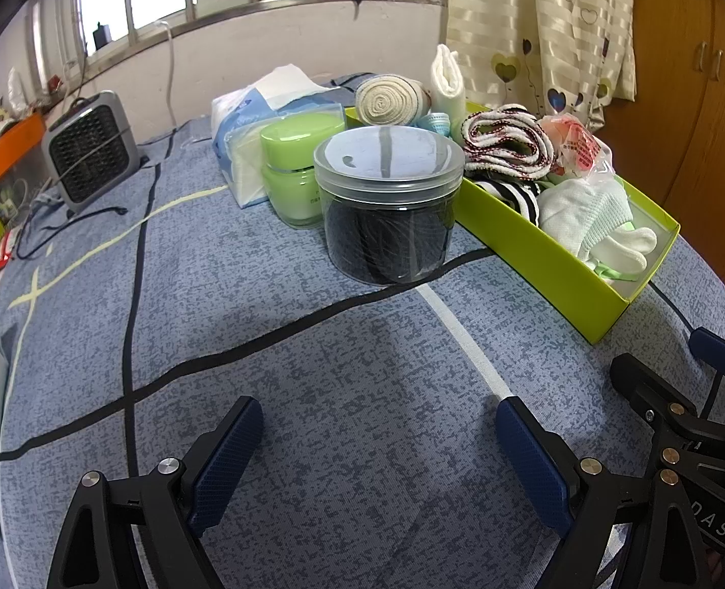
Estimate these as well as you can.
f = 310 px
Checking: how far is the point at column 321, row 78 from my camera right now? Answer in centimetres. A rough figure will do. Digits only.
58
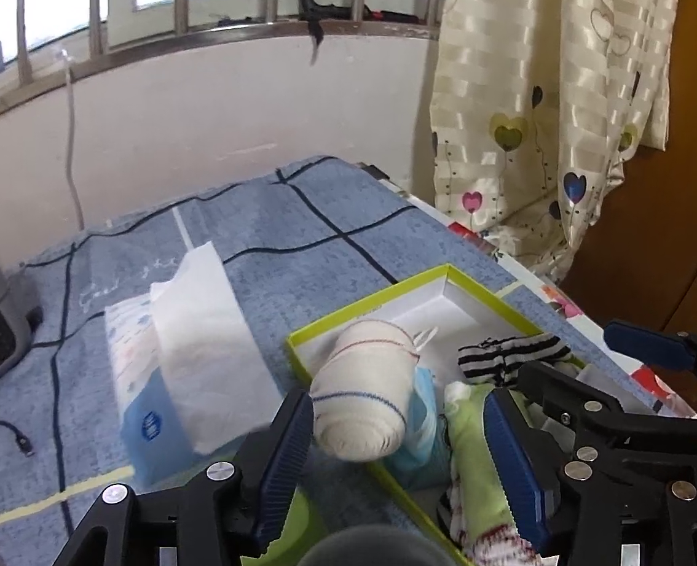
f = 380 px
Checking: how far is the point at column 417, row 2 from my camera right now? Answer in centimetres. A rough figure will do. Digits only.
57
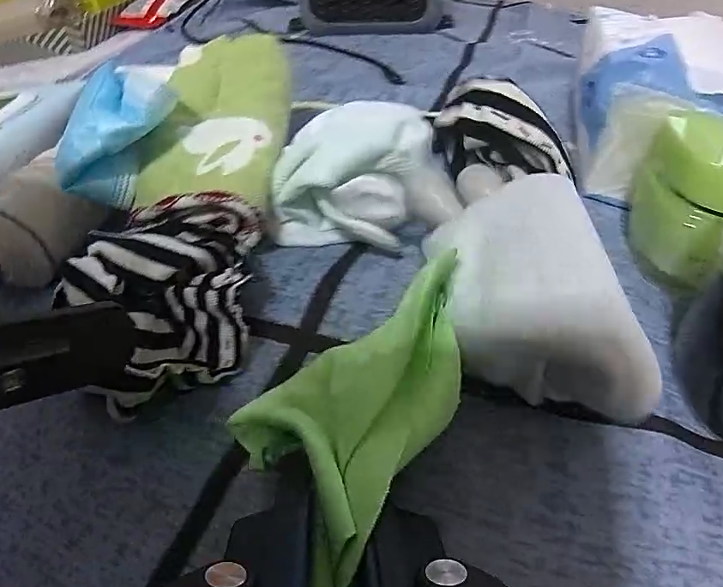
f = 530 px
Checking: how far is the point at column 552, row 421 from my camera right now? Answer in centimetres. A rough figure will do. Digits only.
14
